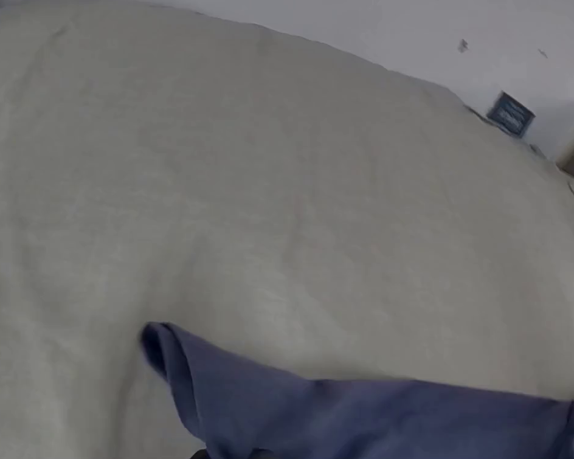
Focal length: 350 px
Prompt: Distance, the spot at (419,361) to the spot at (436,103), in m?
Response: 0.793

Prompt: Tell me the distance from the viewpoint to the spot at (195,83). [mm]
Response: 500

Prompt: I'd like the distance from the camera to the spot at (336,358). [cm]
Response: 26.8

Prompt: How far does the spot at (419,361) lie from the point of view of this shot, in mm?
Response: 296

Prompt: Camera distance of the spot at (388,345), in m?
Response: 0.296

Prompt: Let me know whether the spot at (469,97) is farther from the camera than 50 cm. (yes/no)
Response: Yes.

